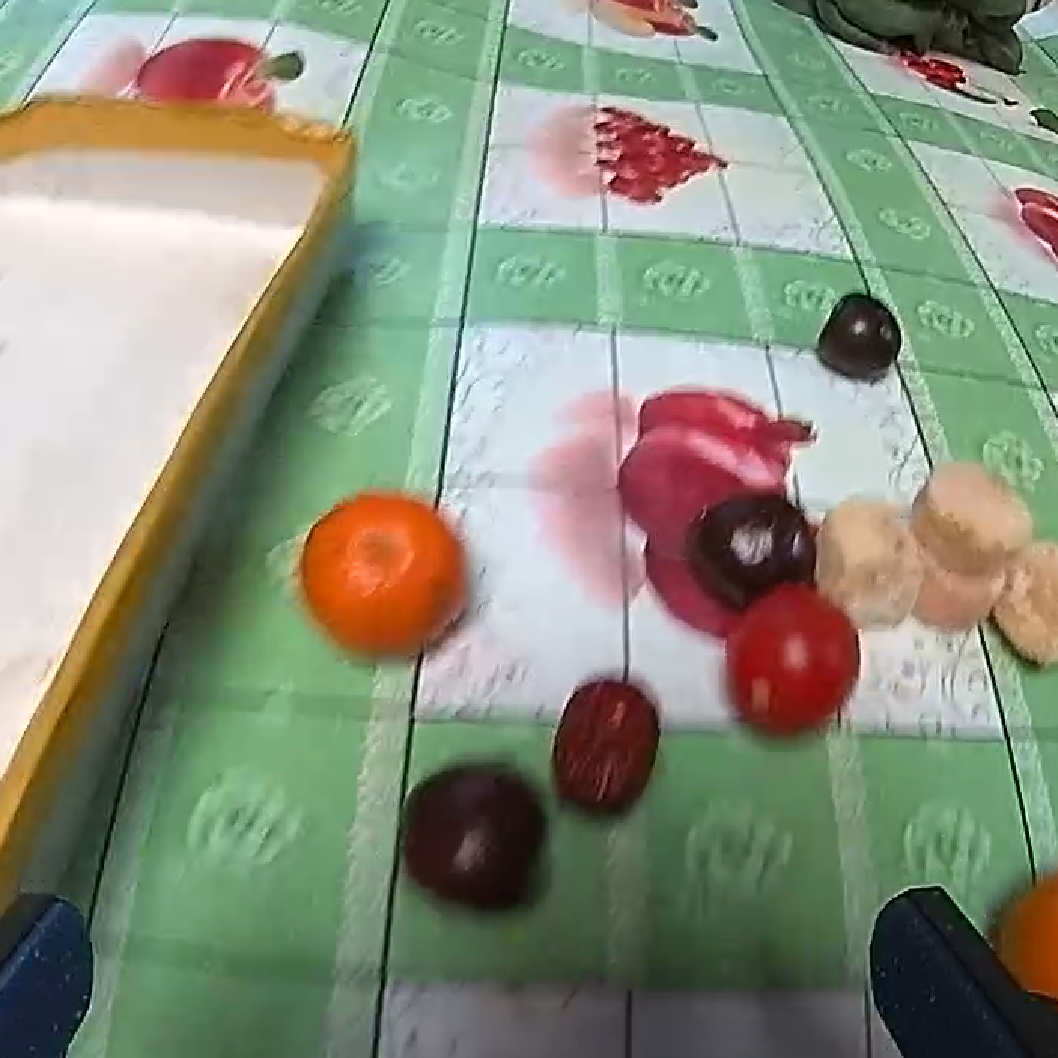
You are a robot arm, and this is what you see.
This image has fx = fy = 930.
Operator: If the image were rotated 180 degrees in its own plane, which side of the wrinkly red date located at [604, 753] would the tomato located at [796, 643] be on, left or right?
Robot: Left
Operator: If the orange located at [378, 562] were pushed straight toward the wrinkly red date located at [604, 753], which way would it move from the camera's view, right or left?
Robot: Right
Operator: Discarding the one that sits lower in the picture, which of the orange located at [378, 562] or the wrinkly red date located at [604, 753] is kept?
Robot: The orange
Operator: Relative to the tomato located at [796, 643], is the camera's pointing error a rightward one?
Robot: No
